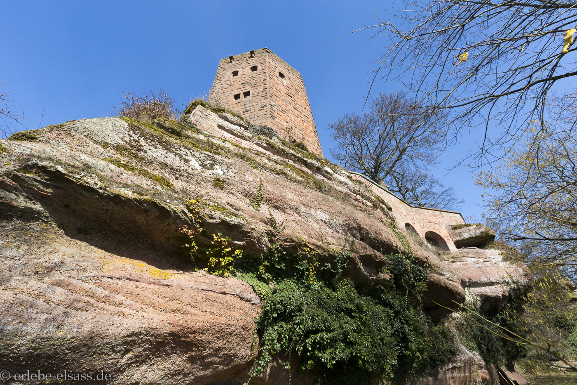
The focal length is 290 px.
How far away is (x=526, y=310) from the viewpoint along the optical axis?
10859 millimetres

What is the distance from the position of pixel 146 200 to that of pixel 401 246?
6.69 m

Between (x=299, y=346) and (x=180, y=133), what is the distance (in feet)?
14.8

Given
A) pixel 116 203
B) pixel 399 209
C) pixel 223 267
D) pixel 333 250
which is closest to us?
pixel 116 203

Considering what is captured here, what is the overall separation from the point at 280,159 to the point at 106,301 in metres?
5.56

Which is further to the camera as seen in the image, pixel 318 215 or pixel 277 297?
pixel 318 215

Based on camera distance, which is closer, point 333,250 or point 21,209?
point 21,209

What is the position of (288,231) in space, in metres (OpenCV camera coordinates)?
(0.00, 0.70, 5.12)

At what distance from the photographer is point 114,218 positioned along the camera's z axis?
140 inches

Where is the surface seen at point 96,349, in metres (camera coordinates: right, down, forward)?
(-1.71, 1.40, 2.54)

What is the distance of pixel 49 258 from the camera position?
9.33 feet

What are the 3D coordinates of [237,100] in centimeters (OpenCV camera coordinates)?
(-214, -385, 1201)

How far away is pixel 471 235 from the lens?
43.7ft

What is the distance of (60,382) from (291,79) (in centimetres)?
1383

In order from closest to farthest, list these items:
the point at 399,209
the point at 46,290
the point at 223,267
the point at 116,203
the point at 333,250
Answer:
the point at 46,290
the point at 116,203
the point at 223,267
the point at 333,250
the point at 399,209

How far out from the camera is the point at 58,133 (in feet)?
12.0

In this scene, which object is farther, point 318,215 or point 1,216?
point 318,215

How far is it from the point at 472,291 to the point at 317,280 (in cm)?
781

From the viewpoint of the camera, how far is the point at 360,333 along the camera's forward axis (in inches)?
200

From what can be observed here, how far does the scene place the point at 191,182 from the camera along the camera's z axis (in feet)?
15.5

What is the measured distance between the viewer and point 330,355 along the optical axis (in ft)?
14.6

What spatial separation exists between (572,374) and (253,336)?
16824 mm

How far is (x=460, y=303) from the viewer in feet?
30.1
